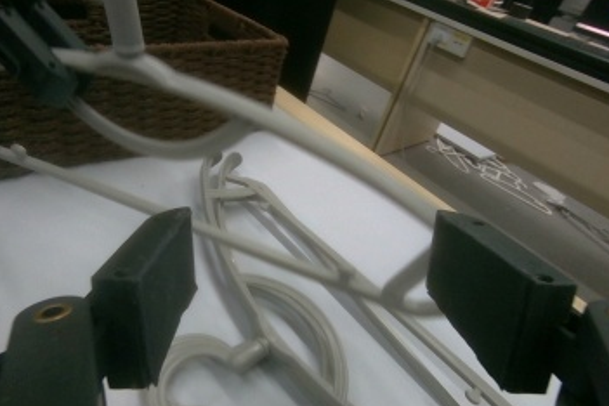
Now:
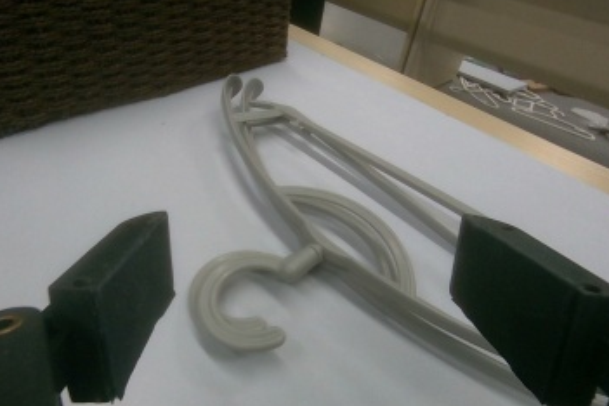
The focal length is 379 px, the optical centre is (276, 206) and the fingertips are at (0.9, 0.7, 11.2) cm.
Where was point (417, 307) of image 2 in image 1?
out of view
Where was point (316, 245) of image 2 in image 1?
[263, 339]
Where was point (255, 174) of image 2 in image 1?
[220, 256]
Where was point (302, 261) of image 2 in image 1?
[250, 353]
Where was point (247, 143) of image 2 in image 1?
[217, 219]
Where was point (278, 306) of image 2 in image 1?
[223, 396]
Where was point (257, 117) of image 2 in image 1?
[231, 195]
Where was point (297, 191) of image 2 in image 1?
[256, 280]
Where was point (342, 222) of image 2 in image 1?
[294, 314]
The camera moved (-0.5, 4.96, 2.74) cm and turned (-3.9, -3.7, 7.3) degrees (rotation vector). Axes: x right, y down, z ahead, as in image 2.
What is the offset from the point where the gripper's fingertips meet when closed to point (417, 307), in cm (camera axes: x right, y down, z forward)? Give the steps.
In image 1: out of view, so can't triangulate
Depth by eye ≈ 21.2 cm
Right of the camera = (x - centre x) × depth / focal length = (417 - 276) × 21.2 / 379 = 7.9 cm
Down from the camera = (y - centre y) × depth / focal length = (307 - 206) × 21.2 / 379 = 5.6 cm
Offset = (right, down, depth) - fingertips = (7.9, 5.6, 21.2) - (0.9, 0.7, 11.2) = (7.0, 4.9, 10.0) cm
Between the fingers? no
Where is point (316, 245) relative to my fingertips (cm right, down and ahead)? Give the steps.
In image 1: (263, 339)
Lens distortion: small
Without the rotation = (263, 339) rotated by (3.9, 3.7, -7.3) degrees = (302, 310)
Parallax in y = 310 - 245 = 65 px
Pixels from centre = 310 - 206 = 104 px
Depth = (focal length × move down - pixels from centre × move ahead) / parallax = (379 × 4.96 - 104 × 2.74) / 65 = (1879.84 - 284.96) / 65 = 1594.88 / 65 = 24.5 cm
Right of the camera = (x - centre x) × depth / focal length = (316 - 276) × 24.5 / 379 = 2.6 cm
Down from the camera = (y - centre y) × depth / focal length = (245 - 206) × 24.5 / 379 = 2.5 cm
Offset = (right, down, depth) - fingertips = (2.6, 2.5, 24.5) - (0.9, 0.7, 11.2) = (1.7, 1.8, 13.3) cm
Between the fingers? no
